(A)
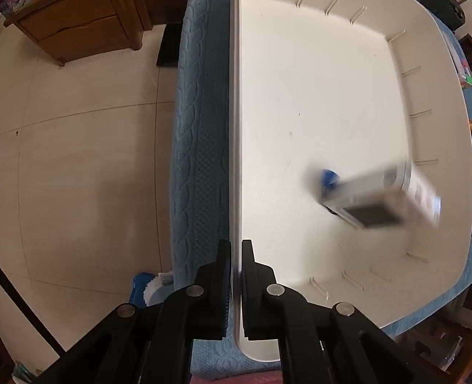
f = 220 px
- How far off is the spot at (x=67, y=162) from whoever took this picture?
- 76.0 cm
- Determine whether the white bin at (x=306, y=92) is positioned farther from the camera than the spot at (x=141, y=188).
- no
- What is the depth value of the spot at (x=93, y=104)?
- 77.5 cm
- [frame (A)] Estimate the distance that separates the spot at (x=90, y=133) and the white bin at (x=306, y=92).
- 92.0 cm
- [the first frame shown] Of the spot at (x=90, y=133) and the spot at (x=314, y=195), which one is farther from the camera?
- the spot at (x=90, y=133)
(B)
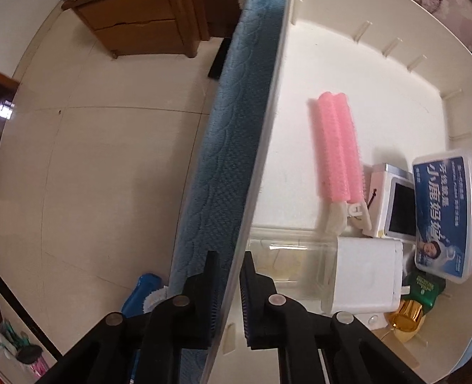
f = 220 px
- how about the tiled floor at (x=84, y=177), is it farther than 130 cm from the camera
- no
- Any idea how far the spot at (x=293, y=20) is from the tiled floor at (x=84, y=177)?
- 105.5 cm
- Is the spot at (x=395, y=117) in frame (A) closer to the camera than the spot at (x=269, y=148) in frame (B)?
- no
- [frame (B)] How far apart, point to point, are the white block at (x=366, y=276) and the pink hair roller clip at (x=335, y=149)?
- 8.8 cm
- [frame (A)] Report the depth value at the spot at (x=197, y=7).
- 17.2 cm
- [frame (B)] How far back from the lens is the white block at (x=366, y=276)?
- 11.6 cm
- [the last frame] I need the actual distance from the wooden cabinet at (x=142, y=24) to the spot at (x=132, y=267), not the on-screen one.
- 105.9 cm
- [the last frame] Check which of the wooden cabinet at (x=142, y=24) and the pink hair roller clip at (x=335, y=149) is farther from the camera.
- the wooden cabinet
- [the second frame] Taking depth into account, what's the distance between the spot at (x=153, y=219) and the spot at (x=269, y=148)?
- 80.0 cm
